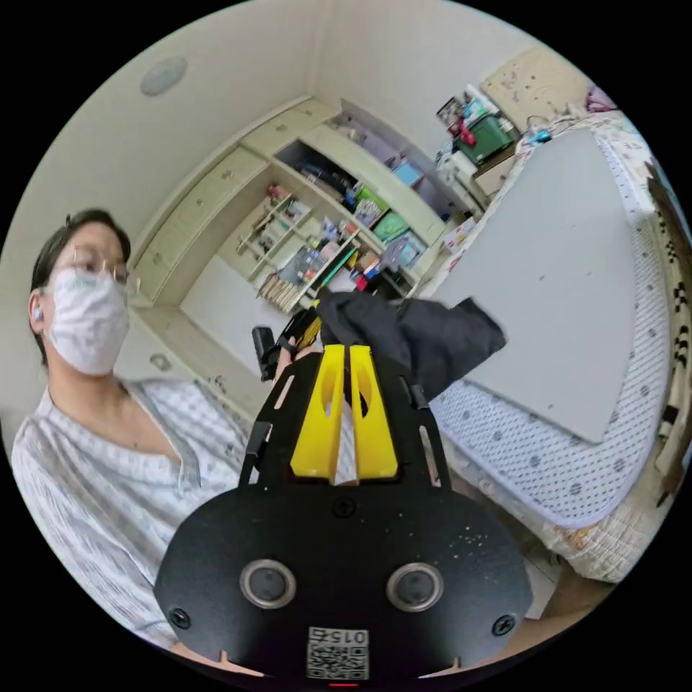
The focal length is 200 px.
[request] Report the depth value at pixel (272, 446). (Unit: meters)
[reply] Roughly 0.064 meters.
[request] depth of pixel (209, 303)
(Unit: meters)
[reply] Roughly 2.758 meters.
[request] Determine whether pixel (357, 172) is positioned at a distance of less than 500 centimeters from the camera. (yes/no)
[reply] Yes.
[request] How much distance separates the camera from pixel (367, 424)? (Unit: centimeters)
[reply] Roughly 7.3 centimeters.
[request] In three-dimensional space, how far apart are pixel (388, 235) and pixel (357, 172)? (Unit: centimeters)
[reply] Roughly 103.9 centimeters.
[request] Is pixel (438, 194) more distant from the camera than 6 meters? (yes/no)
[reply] No.
